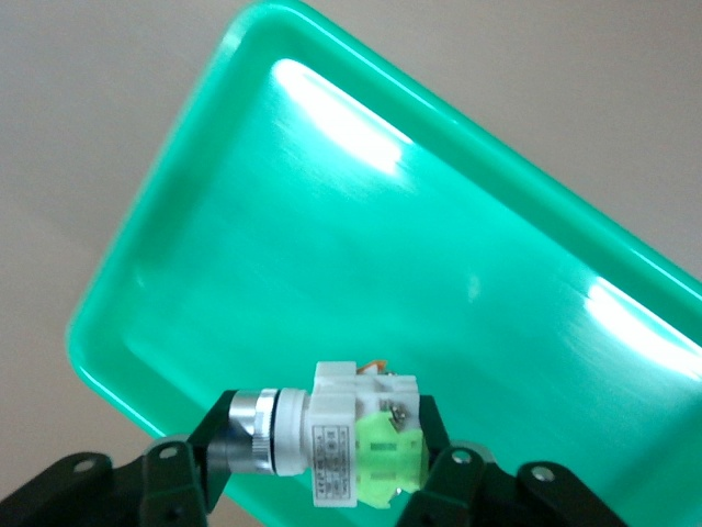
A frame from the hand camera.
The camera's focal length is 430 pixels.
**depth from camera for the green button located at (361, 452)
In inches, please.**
About 5 in from the camera.

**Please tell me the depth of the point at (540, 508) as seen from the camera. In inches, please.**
4 in or so.

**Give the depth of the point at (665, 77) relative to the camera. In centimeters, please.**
About 20 cm from the camera.

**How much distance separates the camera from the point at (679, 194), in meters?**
Roughly 0.21 m.

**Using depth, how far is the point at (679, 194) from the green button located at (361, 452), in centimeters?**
Somewhere around 20 cm.

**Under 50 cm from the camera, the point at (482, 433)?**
yes

